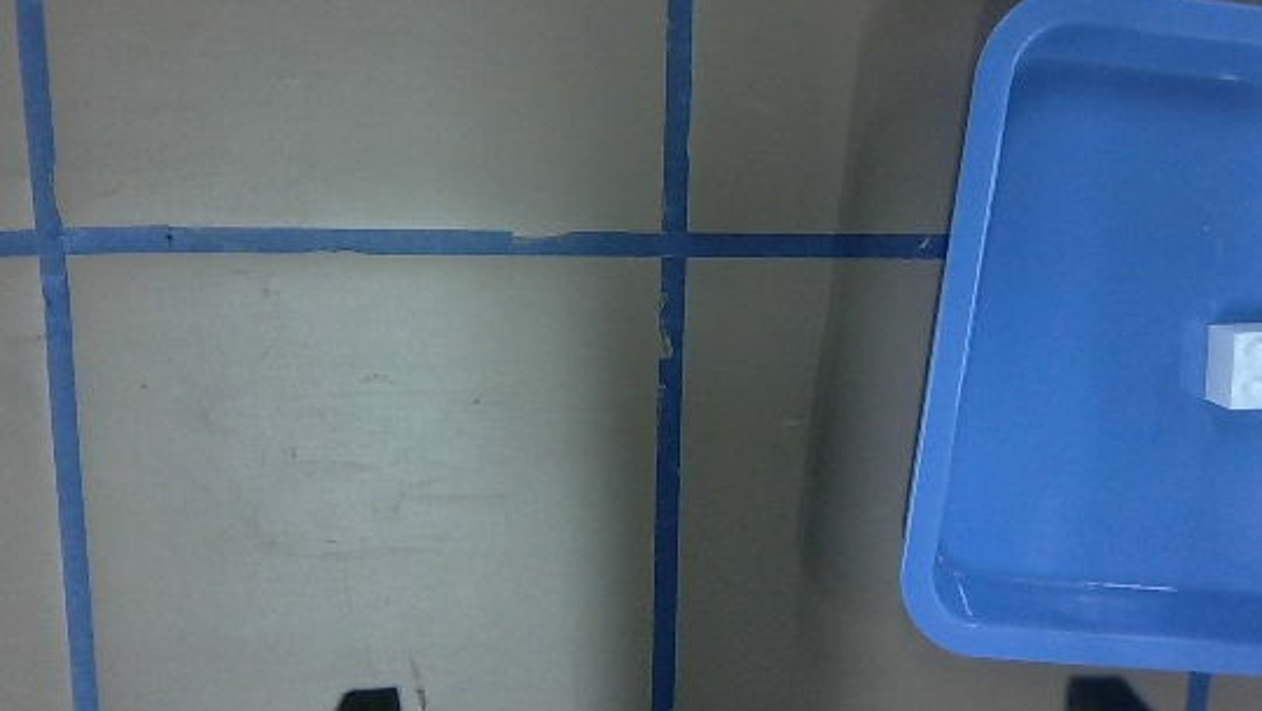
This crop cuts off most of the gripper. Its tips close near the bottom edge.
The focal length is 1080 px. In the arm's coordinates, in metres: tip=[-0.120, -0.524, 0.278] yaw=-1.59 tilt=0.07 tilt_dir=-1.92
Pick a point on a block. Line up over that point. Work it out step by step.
Block: at (1256, 359)
Going straight down, the gripper lands at: (629, 365)
Offset right in the picture: about 0.251 m
Offset up in the picture: about -0.002 m
Picture right, in the arm's axes = (cos(yaw), sin(yaw)) = (cos(-1.59), sin(-1.59)) = (-0.019, -1.000)
Picture up, in the arm's axes = (-sin(yaw), cos(yaw)) = (1.000, -0.019)
Move = offset right * picture right + offset up * picture up = 0.251 * (-0.019, -1.000) + (-0.002) * (1.000, -0.019) = (-0.007, -0.251) m
New position = tip + move = (-0.120, -0.524) + (-0.007, -0.251) = (-0.127, -0.775) m
Distance to move = sqrt((-0.007)^2 + (-0.251)^2) = 0.251 m
Lined up already (within 0.02 m)? 0.251 >= 0.02, so no
